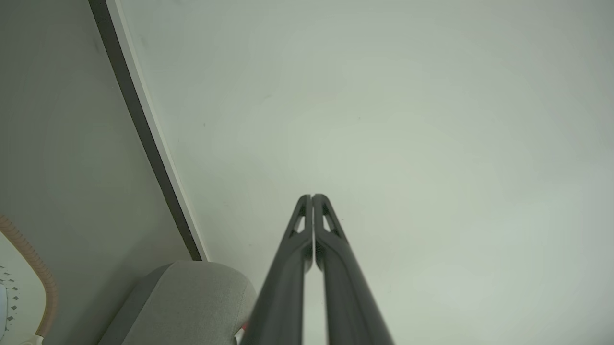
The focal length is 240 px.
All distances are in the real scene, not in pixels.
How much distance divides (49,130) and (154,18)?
1.037ft

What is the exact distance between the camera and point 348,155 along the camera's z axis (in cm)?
67.5

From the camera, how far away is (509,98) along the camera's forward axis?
564 mm

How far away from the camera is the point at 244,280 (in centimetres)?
66.3

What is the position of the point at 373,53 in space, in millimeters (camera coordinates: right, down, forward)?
(150, -296, 528)

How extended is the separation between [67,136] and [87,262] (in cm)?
27.7

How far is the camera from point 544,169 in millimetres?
665

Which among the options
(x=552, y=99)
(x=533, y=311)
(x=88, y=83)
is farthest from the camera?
(x=533, y=311)

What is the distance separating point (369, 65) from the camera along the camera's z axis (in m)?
0.54

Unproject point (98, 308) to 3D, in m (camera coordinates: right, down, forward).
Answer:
(-0.491, 0.296, 0.519)

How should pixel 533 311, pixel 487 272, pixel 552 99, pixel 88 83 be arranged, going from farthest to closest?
pixel 533 311 → pixel 487 272 → pixel 552 99 → pixel 88 83

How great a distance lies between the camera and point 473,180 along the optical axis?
2.305ft

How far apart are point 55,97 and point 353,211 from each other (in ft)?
2.58

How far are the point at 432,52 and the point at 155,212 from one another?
88.5 cm

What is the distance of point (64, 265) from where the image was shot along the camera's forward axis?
0.45 meters

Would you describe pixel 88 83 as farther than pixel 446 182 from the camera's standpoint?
No

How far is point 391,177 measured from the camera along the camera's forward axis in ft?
2.33

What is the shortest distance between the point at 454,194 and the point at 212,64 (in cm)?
78.7

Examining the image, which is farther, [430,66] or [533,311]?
[533,311]

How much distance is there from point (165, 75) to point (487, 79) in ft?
2.58

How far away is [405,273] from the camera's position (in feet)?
3.15

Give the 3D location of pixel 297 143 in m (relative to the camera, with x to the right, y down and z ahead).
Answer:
(-0.028, -0.111, 0.658)

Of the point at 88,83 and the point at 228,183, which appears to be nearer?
the point at 88,83
